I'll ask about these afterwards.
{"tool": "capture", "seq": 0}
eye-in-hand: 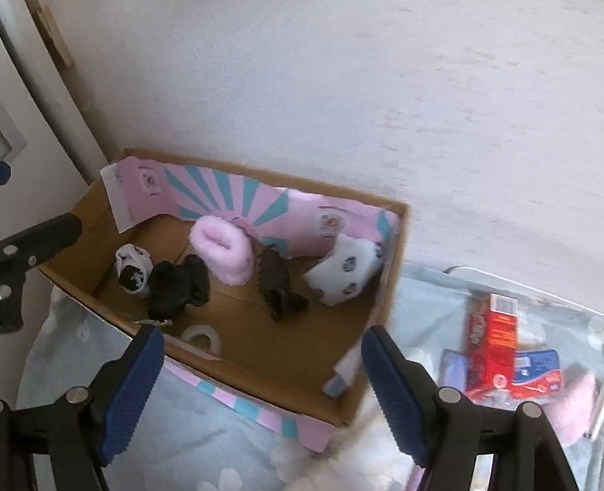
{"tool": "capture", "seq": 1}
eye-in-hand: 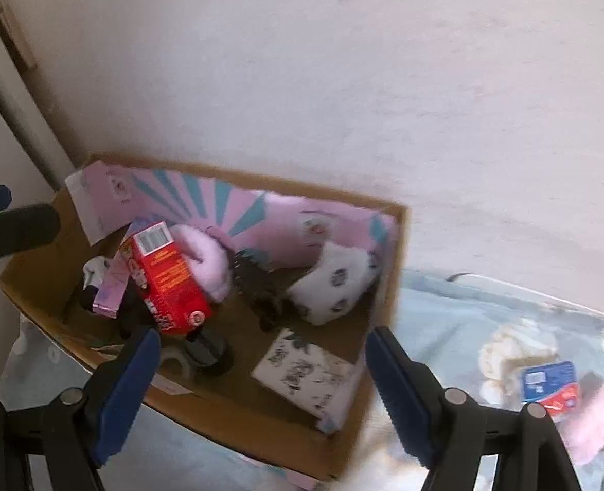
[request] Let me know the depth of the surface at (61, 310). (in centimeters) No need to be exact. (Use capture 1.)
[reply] 26 cm
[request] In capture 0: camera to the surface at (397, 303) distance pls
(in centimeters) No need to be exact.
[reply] 30 cm
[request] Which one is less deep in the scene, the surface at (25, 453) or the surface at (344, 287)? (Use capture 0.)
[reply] the surface at (25, 453)
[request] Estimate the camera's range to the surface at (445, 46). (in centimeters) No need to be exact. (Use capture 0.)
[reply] 14 cm
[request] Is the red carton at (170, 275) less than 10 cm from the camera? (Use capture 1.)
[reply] no
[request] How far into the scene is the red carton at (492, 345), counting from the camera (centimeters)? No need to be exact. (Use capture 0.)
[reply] 23 cm
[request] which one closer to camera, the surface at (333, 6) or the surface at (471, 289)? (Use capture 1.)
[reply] the surface at (333, 6)
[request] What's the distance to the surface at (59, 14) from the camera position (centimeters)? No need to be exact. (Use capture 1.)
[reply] 14 cm
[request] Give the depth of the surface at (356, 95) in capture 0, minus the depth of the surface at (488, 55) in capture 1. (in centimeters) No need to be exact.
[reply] 7 cm
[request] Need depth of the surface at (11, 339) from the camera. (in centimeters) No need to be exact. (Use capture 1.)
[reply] 24 cm
